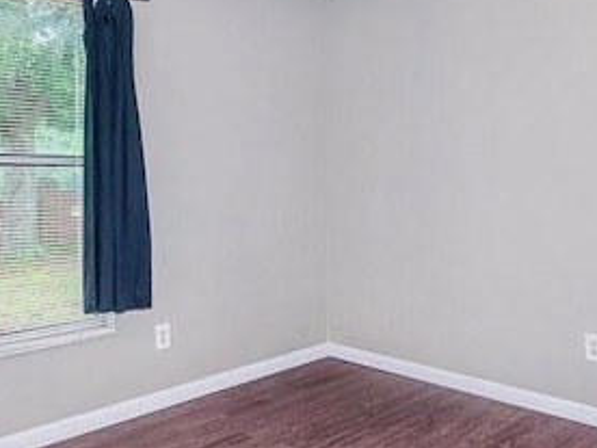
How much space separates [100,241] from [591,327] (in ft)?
7.63

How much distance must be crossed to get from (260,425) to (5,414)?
111 centimetres

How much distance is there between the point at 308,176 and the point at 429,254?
95 cm

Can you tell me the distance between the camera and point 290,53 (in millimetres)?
3789

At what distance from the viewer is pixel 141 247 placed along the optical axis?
3000 millimetres

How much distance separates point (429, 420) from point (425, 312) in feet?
2.34

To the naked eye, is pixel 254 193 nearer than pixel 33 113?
No

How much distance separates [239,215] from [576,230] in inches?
71.5

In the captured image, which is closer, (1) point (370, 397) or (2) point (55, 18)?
(2) point (55, 18)

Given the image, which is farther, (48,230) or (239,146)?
(239,146)

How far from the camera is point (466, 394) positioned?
3.33 m

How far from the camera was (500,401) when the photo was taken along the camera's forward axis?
3209 mm

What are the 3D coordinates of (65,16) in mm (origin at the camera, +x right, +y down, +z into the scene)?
(-1068, -964, 2819)

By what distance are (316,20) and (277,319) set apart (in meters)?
1.94

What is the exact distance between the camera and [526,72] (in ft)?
9.88

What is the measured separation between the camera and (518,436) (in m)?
2.80

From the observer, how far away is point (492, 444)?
273cm

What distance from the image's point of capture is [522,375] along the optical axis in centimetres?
313

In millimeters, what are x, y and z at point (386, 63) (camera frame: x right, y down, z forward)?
(541, -983, 3659)

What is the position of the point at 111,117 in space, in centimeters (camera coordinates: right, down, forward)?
(-87, -50, 287)

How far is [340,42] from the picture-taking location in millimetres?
3909
